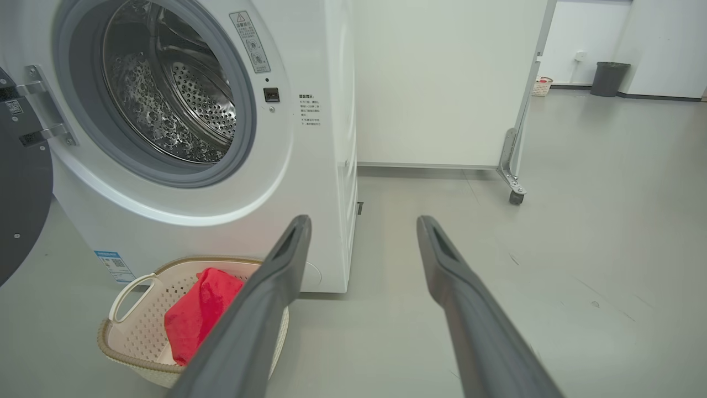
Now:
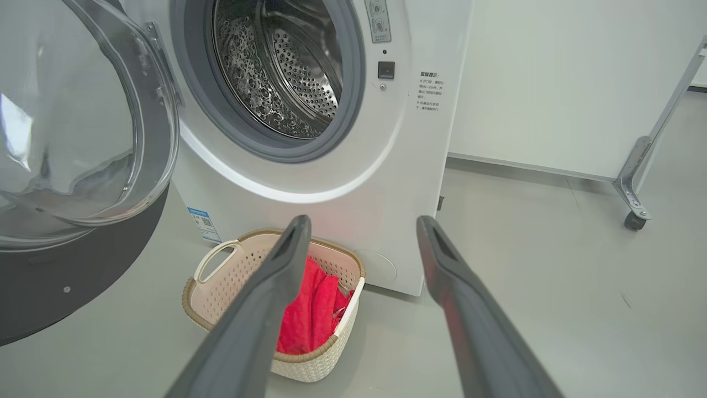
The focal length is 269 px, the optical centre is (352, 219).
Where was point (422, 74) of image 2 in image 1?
[300, 96]
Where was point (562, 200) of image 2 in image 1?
[461, 190]
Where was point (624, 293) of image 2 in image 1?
[514, 256]
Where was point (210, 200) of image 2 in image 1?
[119, 238]
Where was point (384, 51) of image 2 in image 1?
[267, 79]
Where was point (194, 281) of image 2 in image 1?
[110, 321]
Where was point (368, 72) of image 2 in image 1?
[256, 97]
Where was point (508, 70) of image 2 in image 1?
[397, 86]
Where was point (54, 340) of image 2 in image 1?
out of view
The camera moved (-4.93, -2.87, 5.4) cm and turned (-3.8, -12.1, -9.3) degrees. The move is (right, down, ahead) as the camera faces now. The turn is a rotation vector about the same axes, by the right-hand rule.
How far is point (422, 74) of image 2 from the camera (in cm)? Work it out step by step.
Same point in image 1: (300, 96)
Lens distortion: small
Without the rotation = (300, 96) rotated by (3.8, 12.1, 9.3) degrees = (379, 73)
Shift in x = 379 − 422 = -43 px
Pixels from centre = 379 − 352 = 27 px
Depth = (focal length × move right − pixels from centre × move ahead) / shift = (269 × (-4.93) − 27 × 5.4) / (-43) = (-1326.17 − 145.8) / (-43) = -1471.97 / (-43) = 34.2 cm
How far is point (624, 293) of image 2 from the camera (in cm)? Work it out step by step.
Same point in image 1: (514, 256)
Lens distortion: too large to triangulate
Estimated depth ≈ 62.1 cm
